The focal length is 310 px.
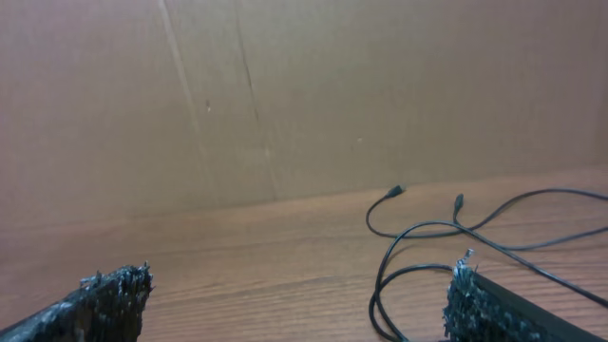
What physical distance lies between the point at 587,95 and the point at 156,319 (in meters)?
0.765

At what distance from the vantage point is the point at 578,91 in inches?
20.59

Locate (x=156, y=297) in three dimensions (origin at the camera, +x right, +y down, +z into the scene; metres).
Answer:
(-0.211, 0.187, 0.446)

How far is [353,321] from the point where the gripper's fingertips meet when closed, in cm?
28.8

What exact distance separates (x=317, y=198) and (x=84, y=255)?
486 mm

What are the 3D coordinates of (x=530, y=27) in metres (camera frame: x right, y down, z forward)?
(0.375, -0.233, 0.499)

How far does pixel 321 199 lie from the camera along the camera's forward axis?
648 millimetres

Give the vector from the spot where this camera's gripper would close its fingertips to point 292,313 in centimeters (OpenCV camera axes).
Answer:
(-1.1, 13.9, 27.5)

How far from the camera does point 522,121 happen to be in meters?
0.553

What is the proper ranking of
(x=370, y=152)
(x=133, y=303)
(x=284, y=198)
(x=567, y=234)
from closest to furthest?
(x=133, y=303)
(x=567, y=234)
(x=370, y=152)
(x=284, y=198)

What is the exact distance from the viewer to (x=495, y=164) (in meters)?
0.589

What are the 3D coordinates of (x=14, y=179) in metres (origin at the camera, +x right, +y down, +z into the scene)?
(-0.716, 0.024, 0.763)

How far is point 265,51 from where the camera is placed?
1.879 ft

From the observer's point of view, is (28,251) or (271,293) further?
(28,251)

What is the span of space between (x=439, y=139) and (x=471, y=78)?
0.119 meters

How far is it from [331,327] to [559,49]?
0.567 meters

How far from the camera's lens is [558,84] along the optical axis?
52.3 cm

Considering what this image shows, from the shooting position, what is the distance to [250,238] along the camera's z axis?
0.553 meters

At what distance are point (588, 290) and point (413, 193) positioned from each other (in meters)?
0.296

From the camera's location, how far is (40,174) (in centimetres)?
74.7

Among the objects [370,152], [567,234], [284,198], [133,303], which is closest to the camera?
[133,303]

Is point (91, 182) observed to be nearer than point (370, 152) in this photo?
No

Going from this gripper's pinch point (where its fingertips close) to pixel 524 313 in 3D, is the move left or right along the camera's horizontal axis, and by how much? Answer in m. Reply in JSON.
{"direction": "right", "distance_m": 0.049}

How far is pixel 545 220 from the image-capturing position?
441 mm

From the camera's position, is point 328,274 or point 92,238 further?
point 92,238

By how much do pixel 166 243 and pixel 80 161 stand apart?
32.8 cm

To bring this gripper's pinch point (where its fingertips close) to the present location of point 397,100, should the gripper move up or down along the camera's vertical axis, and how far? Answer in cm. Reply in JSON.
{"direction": "up", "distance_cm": 16.4}
